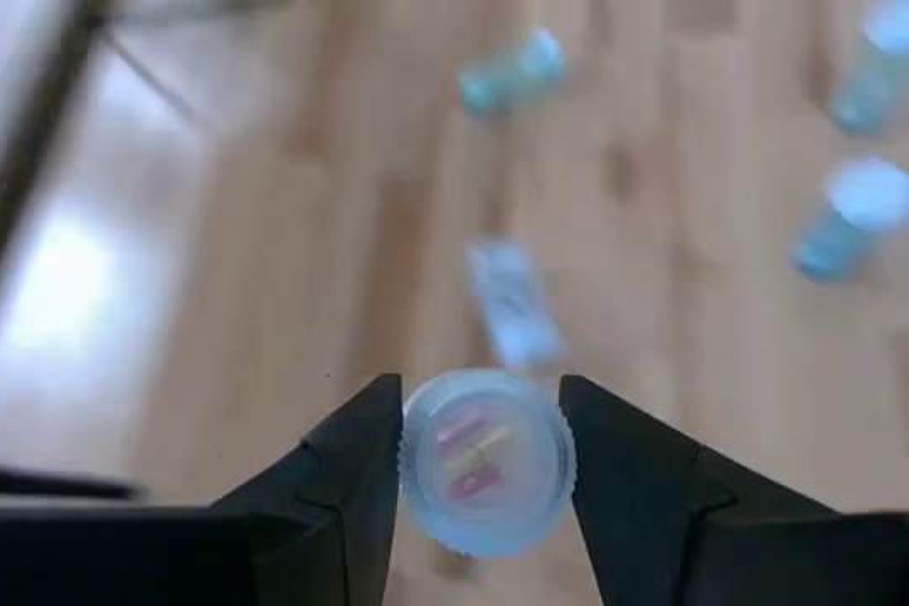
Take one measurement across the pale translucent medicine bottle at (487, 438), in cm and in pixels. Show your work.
Actual span ~ 3.2 cm
Endpoints: (487, 369), (487, 556)
Span in the image = 556 - 369 = 187 px
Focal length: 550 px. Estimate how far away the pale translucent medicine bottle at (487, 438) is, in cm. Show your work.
Depth = focal length * actual span / span in the image = 550 * 3.2 / 187 = 9.4 cm
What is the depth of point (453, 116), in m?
0.367
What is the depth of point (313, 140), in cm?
39.2
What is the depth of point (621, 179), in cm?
31.8
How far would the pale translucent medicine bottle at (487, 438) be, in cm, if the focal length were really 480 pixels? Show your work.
Depth = focal length * actual span / span in the image = 480 * 3.2 / 187 = 8.2 cm
